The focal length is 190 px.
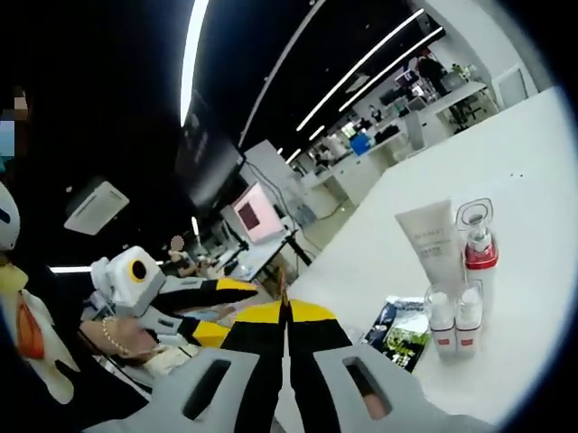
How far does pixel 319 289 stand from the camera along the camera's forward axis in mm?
511

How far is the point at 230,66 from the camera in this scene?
1934 millimetres

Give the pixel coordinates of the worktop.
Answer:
(532, 144)

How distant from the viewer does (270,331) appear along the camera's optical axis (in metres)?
0.074

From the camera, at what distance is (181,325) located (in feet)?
0.486

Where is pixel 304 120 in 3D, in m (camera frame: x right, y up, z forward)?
(0.542, 2.790, 4.976)

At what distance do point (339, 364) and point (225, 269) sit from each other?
0.899 m

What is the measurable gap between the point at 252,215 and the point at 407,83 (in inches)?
198.28

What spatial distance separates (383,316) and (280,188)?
4.410 meters

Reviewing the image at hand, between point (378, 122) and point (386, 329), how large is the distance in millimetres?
6103

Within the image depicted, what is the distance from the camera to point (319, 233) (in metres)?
3.451

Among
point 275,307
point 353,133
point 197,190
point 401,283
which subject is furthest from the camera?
point 353,133

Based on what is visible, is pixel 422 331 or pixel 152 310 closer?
pixel 152 310

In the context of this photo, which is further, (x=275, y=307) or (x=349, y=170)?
(x=349, y=170)

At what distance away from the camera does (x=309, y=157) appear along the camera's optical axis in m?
5.560

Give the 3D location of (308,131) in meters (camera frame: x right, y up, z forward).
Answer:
(0.695, 2.668, 5.462)

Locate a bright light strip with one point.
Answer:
(191, 45)

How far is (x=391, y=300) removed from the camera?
0.287 metres

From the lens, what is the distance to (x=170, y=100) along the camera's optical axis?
1.718 m
